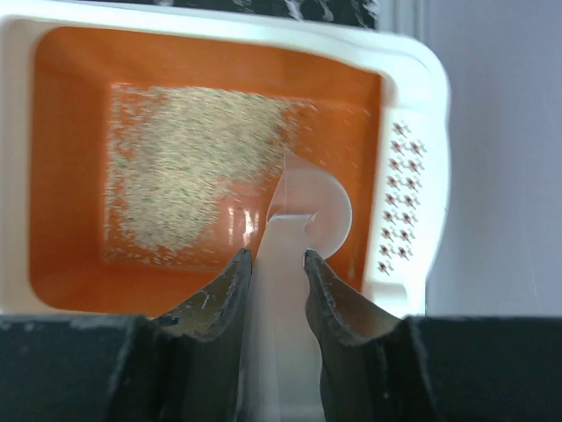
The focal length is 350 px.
Q: Is distance camera to point <439, 283> smaller than 28 centimeters?
A: No
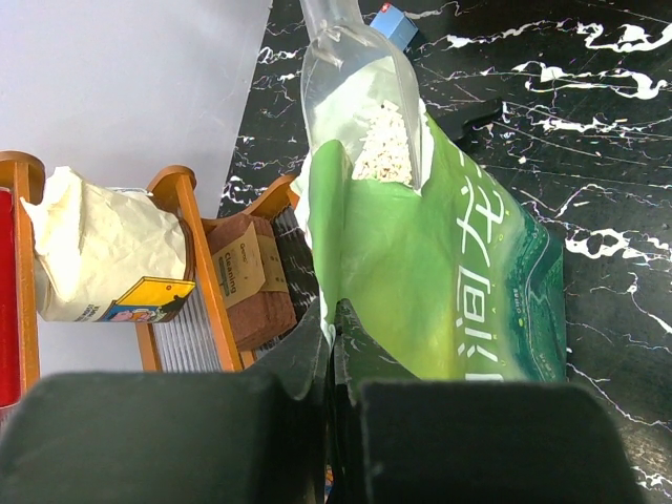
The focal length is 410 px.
Q: Is distance camera to point <3, 277> smaller than 78 centimeters?
A: Yes
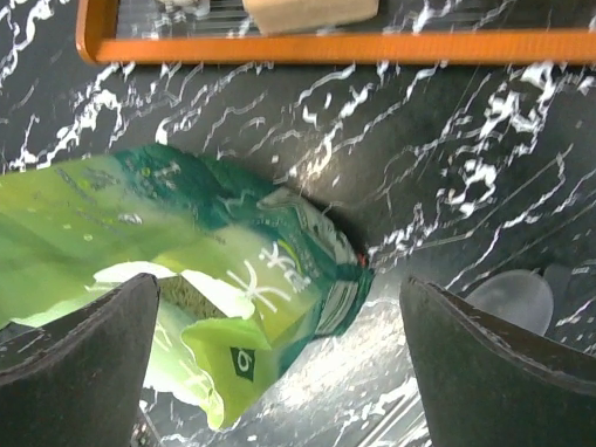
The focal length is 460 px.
Q: Is distance camera to point <295, 73> smaller than 20 centimeters?
A: No
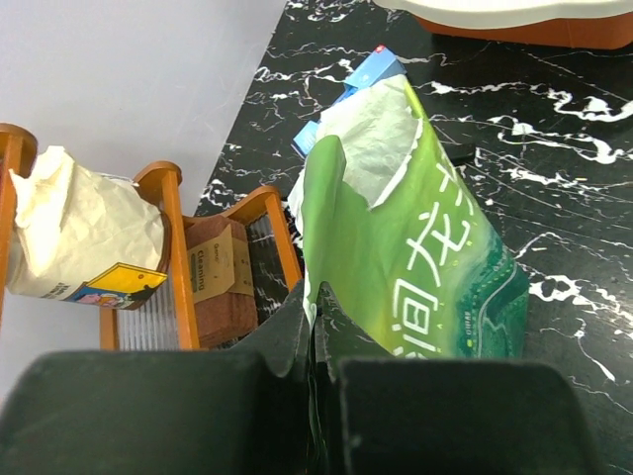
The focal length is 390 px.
Q: Is distance camera to point <221, 79> smaller than 100 centimeters?
A: Yes
